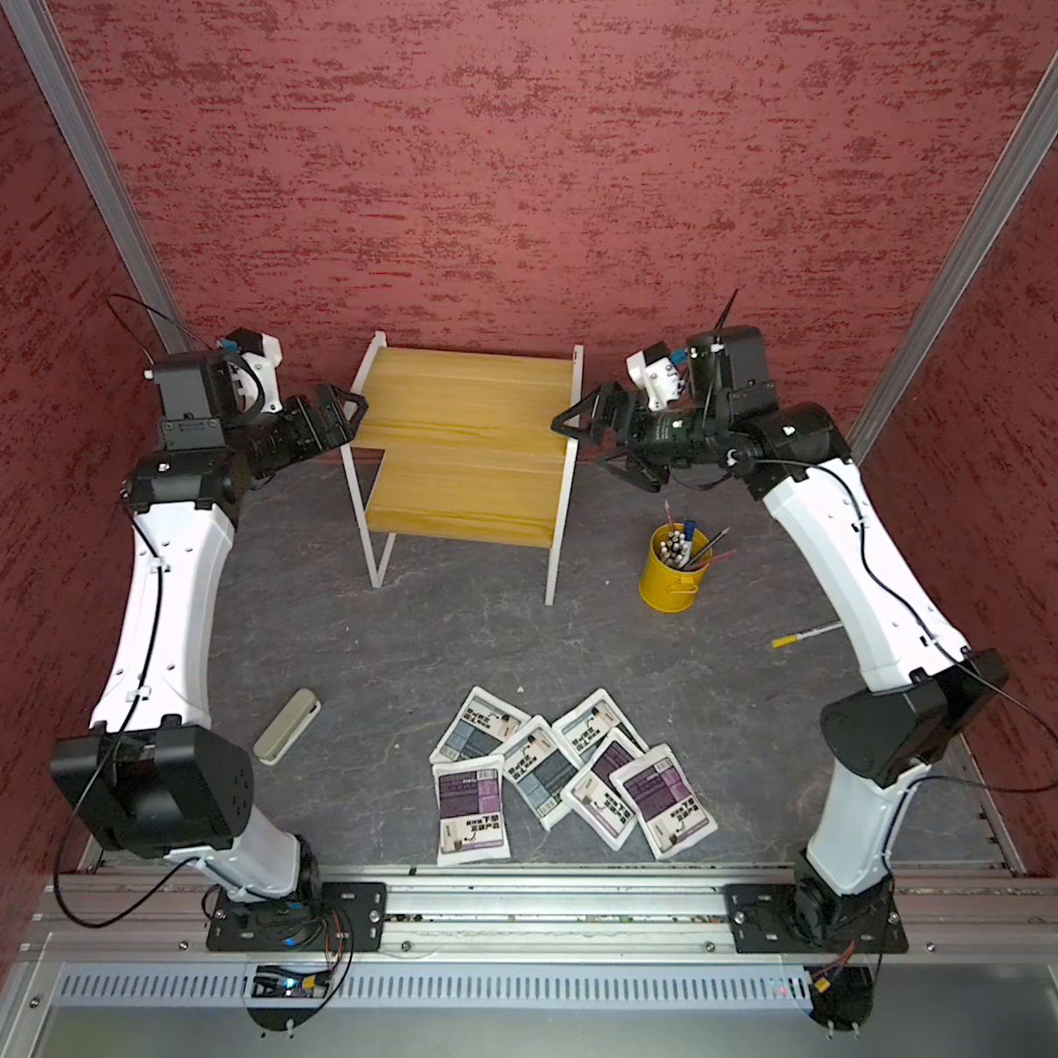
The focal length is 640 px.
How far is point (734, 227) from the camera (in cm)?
90.7
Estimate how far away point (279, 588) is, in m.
1.059
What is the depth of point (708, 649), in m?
0.989
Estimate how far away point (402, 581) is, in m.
1.067
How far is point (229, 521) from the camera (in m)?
0.544
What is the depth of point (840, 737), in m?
0.535
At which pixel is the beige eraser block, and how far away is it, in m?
(293, 723), 0.872 m
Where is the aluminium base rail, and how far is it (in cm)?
(628, 917), 76.6 cm
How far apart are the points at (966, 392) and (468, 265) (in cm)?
76.8
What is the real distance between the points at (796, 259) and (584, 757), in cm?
78.4
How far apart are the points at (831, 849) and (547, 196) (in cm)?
84.9
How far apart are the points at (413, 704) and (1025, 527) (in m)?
0.863
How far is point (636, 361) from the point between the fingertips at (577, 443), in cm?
11.2
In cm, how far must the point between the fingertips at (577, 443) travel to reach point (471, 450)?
13.9
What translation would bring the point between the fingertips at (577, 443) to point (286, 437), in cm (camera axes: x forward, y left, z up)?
-8.0, 31.1, -0.4
